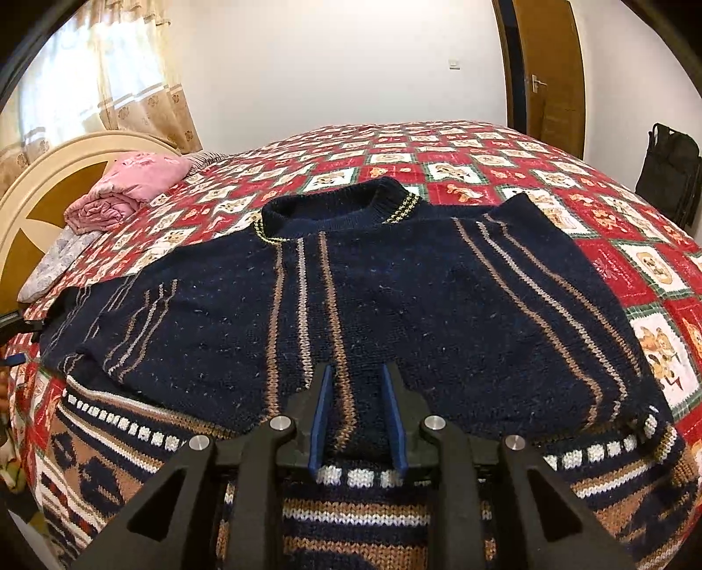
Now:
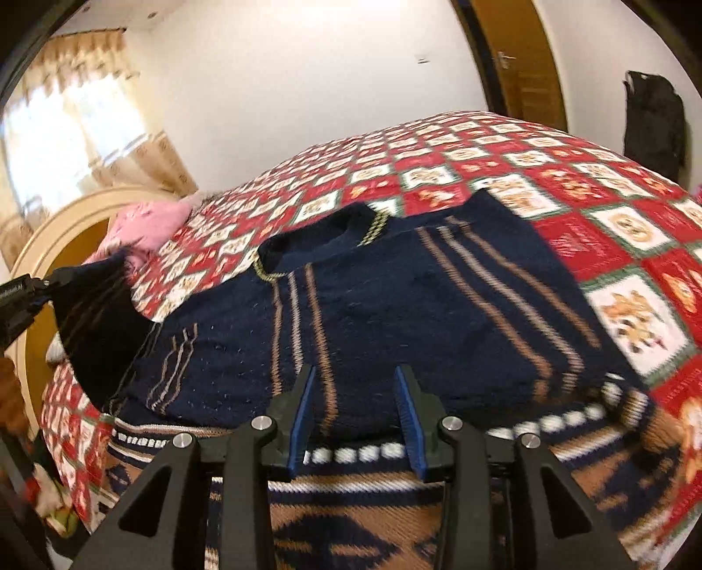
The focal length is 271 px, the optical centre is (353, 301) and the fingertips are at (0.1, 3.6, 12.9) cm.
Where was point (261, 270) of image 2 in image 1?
[261, 232]
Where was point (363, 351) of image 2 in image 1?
[388, 346]
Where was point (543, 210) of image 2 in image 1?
[574, 230]
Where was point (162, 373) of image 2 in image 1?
[126, 332]
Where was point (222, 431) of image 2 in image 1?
[191, 420]
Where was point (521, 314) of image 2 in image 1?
[569, 330]
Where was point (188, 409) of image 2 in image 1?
[151, 383]
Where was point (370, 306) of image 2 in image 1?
[397, 293]
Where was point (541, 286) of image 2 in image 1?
[589, 305]
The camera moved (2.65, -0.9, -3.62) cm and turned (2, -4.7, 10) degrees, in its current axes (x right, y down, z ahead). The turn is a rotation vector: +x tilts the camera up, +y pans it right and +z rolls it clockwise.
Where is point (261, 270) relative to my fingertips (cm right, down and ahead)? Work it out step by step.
In image 1: (261, 232)
Lens distortion: small
Without the rotation = (261, 232) rotated by (-2, 4.7, -10) degrees = (276, 258)
Disparity in x = 276 - 261 = 15 px
Pixels from centre = 276 - 353 = -77 px
Depth = (focal length · move right - pixels from centre · move ahead) / disparity = (271 · 2.65 - (-77) · (-3.62)) / 15 = (718.15 - 278.74) / 15 = 439.41 / 15 = 29.3 cm
Right of the camera ≈ -10.5 cm
Down from the camera ≈ -3.6 cm
From the fingertips = (right, down, depth) - fingertips = (-10.5, -3.6, 29.3) - (0.1, 3.6, 12.9) = (-10.6, -7.2, 16.4) cm
Is that point where the fingertips would close? no
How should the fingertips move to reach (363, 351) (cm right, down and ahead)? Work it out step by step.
In image 1: (388, 346)
Lens distortion: small
Without the rotation = (388, 346) rotated by (-2, 4.7, -10) degrees = (419, 348)
Disparity in x = 419 - 363 = 56 px
Pixels from centre = 419 - 353 = 66 px
Depth = (focal length · move right - pixels from centre · move ahead) / disparity = (271 · 2.65 - 66 · (-3.62)) / 56 = (718.15 - (-238.92)) / 56 = 957.07 / 56 = 17.1 cm
Right of the camera = (x - centre x) · depth / focal length = (363 - 353) · 17.1 / 271 = 0.6 cm
Down from the camera = (y - centre y) · depth / focal length = (351 - 301) · 17.1 / 271 = 3.2 cm
From the fingertips = (right, down, depth) - fingertips = (0.6, 3.2, 17.1) - (0.1, 3.6, 12.9) = (0.5, -0.4, 4.2) cm
Is that point where the fingertips would close? no
